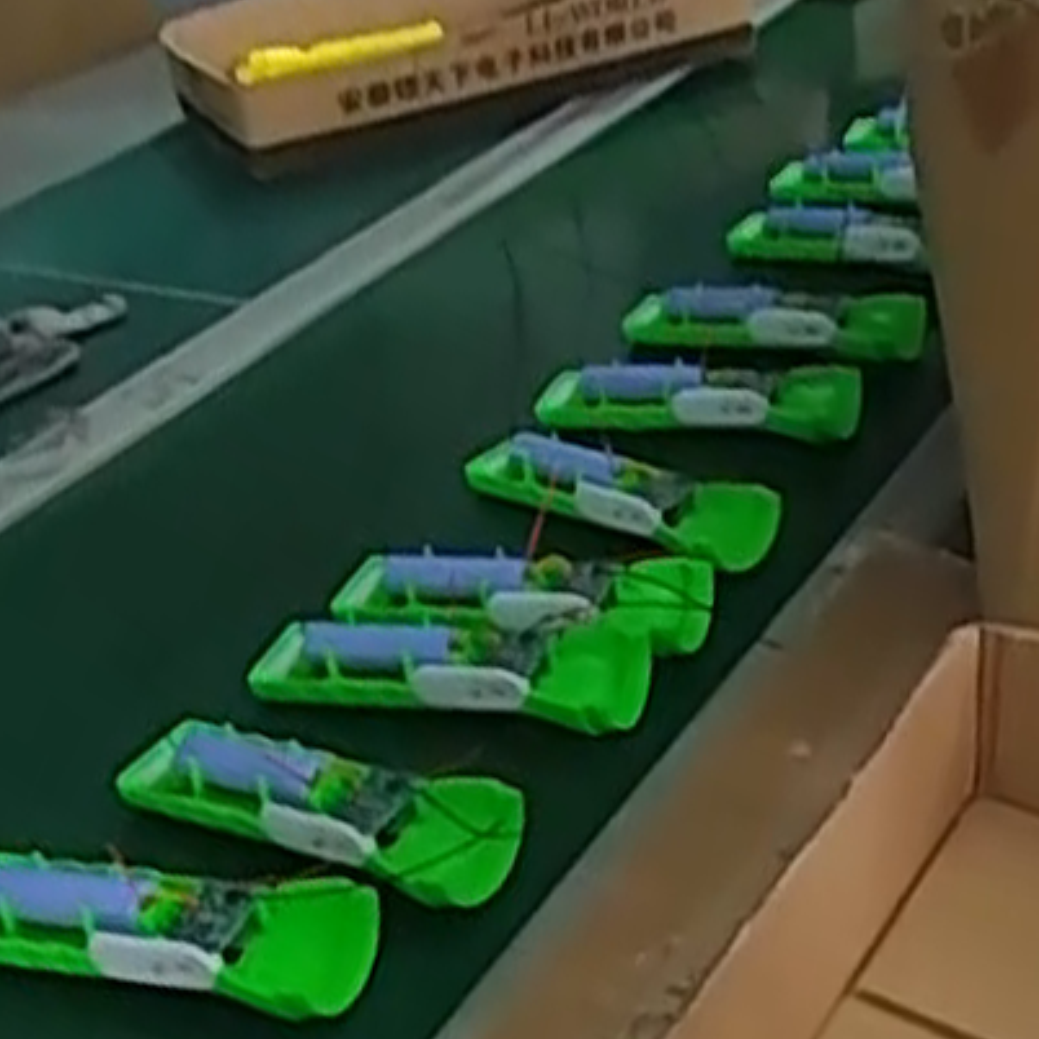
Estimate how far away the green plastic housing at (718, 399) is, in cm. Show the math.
Endpoints: (539, 396), (862, 405)
Actual size ≈ 15.5 cm
Apparent size = √((862 − 539)² + (405 − 396)²) = 323 px
Focal length ≈ 1860 px
Depth = focal length × actual size ÷ apparent size = 1860 × 15.5 ÷ 323 = 89.3 cm
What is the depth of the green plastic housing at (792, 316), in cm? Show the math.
Endpoints: (628, 312), (928, 329)
Actual size ≈ 15.4 cm
Apparent size = √((928 − 628)² + (329 − 312)²) = 300 px
Depth = focal length × actual size ÷ apparent size = 1860 × 15.4 ÷ 300 = 95.5 cm
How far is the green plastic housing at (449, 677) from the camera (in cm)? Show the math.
Endpoints: (246, 677), (651, 677)
Actual size ≈ 15.9 cm
Apparent size = 651 − 246 = 405 px
Depth = focal length × actual size ÷ apparent size = 1860 × 15.9 ÷ 405 = 73.0 cm
